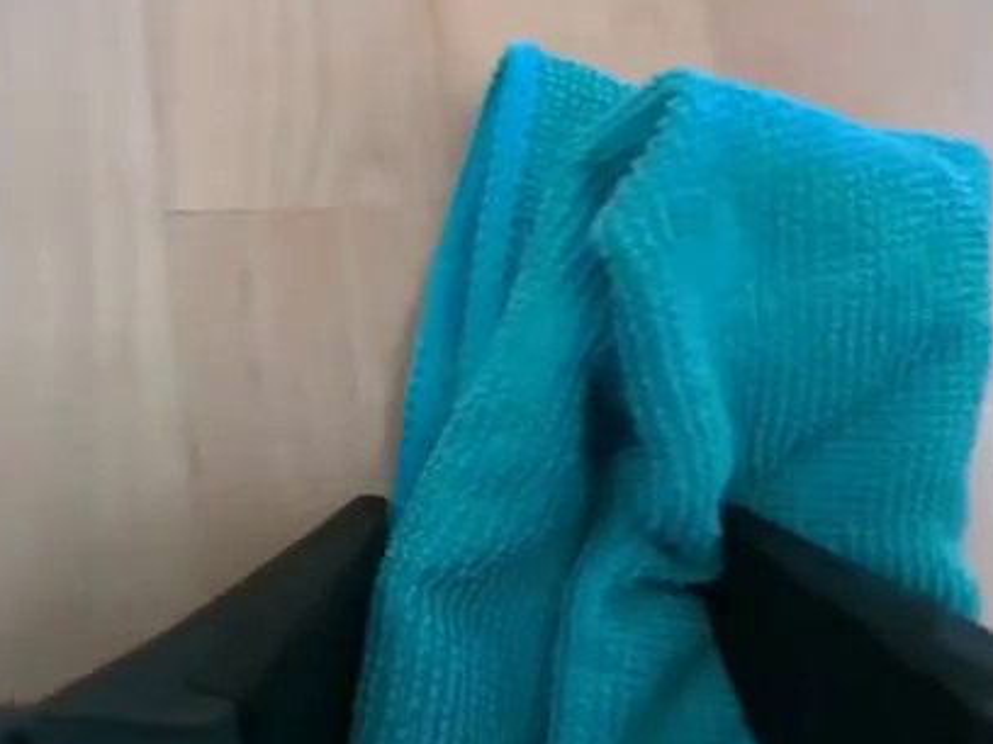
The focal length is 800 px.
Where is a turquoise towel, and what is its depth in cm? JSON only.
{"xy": [629, 584], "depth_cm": 9.3}
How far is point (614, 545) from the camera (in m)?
0.09
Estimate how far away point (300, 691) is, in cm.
7.3
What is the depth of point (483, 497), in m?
0.09
